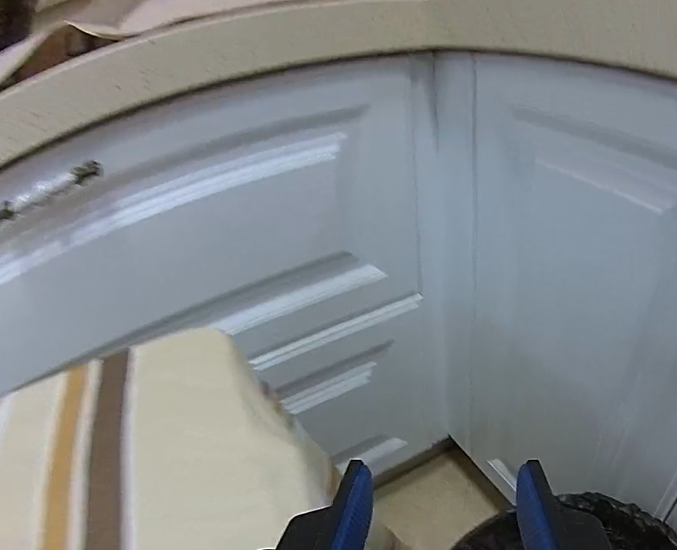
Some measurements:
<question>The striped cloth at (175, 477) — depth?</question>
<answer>About 9 in</answer>
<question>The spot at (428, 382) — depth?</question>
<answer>About 28 in</answer>
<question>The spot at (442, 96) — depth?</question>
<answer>About 20 in</answer>
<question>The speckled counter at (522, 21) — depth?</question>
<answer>About 13 in</answer>
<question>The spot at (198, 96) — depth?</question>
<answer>About 16 in</answer>
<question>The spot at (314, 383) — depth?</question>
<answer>About 24 in</answer>
